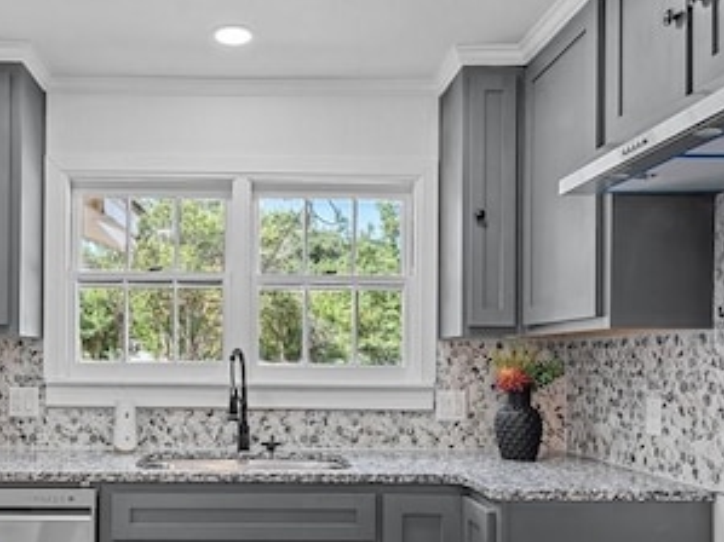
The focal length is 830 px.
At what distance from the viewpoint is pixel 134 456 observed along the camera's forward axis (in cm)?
310

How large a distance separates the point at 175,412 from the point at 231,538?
817 millimetres

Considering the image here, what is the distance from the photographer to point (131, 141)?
3.40m

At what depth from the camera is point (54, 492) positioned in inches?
102

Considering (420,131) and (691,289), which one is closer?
(691,289)

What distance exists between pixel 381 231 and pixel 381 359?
55 centimetres

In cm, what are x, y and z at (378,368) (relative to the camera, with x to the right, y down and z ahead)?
(6, 42, 352)

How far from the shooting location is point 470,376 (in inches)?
139

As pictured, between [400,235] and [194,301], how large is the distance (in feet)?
3.04

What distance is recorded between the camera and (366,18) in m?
2.95

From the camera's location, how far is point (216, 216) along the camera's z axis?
3536 millimetres

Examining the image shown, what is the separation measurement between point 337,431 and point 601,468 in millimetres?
1023

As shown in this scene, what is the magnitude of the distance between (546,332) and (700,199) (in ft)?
2.12

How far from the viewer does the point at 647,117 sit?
90.6 inches

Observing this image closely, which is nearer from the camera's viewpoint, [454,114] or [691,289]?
[691,289]

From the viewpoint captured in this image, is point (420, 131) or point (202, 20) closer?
point (202, 20)

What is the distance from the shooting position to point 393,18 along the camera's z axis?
9.71ft

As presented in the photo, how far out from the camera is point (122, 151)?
3.39 metres

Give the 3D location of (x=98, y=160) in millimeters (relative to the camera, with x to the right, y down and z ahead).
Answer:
(-1092, -453, 3361)

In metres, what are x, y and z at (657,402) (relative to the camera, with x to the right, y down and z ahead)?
(0.96, 0.45, 2.88)

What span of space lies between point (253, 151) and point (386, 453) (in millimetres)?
1358
